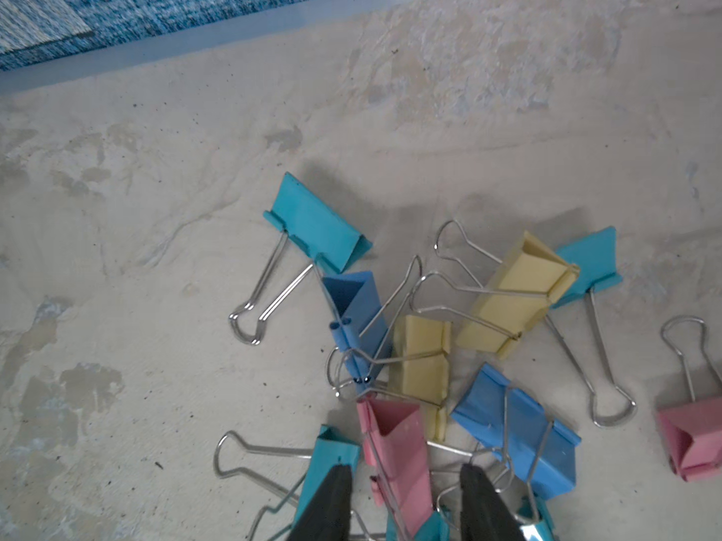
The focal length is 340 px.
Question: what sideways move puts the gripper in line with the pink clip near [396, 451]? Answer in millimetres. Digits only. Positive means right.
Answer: -4

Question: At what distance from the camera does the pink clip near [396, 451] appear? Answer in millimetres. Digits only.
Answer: 123

